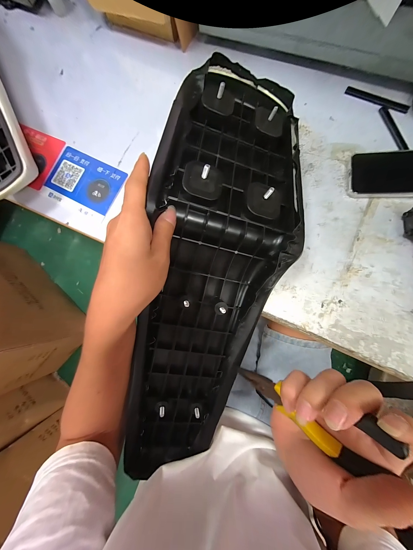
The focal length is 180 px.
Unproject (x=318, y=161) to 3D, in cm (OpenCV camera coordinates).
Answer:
(20.4, -20.7, 32.3)

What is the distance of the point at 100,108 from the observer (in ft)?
1.302

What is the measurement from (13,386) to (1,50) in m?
1.262

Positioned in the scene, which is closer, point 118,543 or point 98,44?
point 118,543

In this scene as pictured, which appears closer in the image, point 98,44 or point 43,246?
point 98,44

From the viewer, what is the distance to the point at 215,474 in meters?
0.286

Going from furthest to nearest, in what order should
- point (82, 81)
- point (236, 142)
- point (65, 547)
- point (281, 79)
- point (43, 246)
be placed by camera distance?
1. point (43, 246)
2. point (82, 81)
3. point (281, 79)
4. point (236, 142)
5. point (65, 547)

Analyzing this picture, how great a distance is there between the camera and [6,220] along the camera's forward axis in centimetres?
128.2

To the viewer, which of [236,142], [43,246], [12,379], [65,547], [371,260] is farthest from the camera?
[43,246]

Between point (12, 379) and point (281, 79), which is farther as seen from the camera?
point (12, 379)

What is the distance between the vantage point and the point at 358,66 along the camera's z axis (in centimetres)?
31.1

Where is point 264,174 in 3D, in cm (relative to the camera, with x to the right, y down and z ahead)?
(8.4, -14.5, 25.3)

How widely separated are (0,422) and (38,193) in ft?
3.701

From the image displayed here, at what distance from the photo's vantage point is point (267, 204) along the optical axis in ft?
0.720

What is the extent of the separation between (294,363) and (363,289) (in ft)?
0.655

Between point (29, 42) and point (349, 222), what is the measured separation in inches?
32.44

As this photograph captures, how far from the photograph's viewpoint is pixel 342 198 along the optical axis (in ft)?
1.035

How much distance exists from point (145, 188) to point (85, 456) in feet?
1.049

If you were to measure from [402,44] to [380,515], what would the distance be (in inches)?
22.37

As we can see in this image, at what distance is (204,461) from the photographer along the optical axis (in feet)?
0.925

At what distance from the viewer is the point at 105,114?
39.6 cm

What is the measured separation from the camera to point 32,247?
1.300m

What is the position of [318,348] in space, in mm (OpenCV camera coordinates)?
(231, 151, 363)
